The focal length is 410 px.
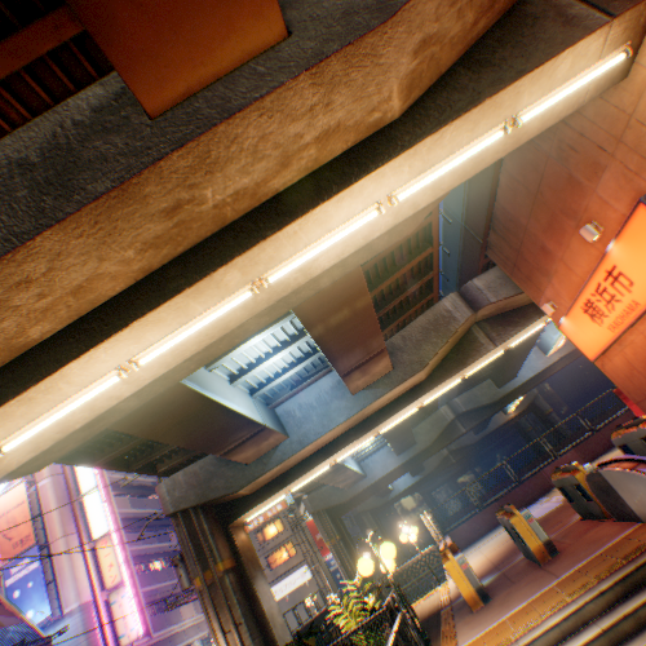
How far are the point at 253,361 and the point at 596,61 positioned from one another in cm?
1190

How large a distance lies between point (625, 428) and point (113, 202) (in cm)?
1186

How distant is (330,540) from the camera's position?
118 ft

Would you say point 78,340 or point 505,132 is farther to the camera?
point 505,132

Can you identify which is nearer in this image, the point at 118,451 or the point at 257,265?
the point at 257,265

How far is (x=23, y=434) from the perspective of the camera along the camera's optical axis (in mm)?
6678

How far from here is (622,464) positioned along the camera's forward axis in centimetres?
680

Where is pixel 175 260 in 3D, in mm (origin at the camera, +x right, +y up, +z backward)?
(-2220, 936, -6412)

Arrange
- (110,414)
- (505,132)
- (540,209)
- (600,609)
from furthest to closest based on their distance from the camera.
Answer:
(540,209) → (110,414) → (505,132) → (600,609)

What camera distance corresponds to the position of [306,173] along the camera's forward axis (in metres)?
6.41

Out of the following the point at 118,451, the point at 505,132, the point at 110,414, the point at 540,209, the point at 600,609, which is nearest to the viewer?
the point at 600,609

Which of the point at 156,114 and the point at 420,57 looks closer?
the point at 156,114

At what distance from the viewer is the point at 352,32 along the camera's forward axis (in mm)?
5297

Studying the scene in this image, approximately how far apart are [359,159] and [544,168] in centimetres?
714

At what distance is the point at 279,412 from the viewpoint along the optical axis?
1833 cm

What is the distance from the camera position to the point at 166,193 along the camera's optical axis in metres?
5.53

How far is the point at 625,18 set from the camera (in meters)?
6.35

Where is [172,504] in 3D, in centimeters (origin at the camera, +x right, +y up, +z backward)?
(-642, -782, -1785)

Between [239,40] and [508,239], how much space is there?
11.8 metres

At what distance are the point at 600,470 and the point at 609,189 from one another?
20.7 ft

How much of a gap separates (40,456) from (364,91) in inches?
356

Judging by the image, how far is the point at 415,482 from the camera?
198 ft

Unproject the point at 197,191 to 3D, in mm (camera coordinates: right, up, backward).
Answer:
(-1684, 1758, -5734)
